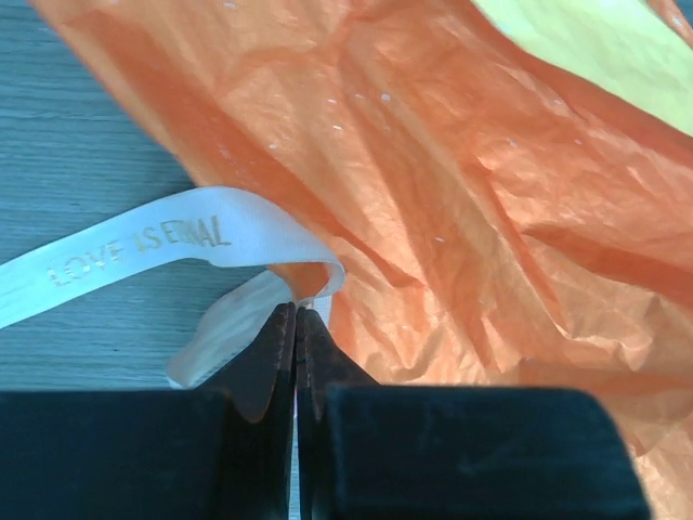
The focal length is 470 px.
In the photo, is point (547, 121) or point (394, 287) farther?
point (394, 287)

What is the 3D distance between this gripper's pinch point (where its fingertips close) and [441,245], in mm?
58

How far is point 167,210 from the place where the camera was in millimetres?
184

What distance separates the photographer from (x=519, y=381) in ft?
0.585

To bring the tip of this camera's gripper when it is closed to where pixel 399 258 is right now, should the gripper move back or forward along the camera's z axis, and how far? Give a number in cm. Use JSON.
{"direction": "forward", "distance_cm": 2.5}

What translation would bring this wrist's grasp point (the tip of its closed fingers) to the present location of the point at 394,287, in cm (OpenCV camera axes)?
(3.5, -0.9, 2.6)

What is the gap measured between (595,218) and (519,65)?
5.4 centimetres

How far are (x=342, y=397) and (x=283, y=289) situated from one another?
0.154 m

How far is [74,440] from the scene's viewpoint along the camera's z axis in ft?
0.098

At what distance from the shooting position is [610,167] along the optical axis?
15.7 cm

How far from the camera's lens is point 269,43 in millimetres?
149

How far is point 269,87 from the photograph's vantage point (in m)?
0.153

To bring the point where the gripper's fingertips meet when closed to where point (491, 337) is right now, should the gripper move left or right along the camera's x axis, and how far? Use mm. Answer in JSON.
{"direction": "right", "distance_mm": 69}

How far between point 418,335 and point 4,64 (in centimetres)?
18.6

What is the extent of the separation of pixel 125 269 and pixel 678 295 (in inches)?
7.81

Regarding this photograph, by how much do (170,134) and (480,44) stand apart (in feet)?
0.330

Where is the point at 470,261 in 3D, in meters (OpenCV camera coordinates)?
(0.041, 0.001, 0.161)

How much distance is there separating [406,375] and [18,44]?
0.191m

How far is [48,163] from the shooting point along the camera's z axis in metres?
0.174

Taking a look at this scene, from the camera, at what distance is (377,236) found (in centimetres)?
17.0

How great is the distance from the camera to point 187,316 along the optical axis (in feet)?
0.659

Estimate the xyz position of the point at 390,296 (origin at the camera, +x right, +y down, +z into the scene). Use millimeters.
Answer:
(16, 13, 174)

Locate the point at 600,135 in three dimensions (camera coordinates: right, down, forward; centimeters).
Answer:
(8.0, -3.9, 15.6)

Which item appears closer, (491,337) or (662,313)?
(662,313)
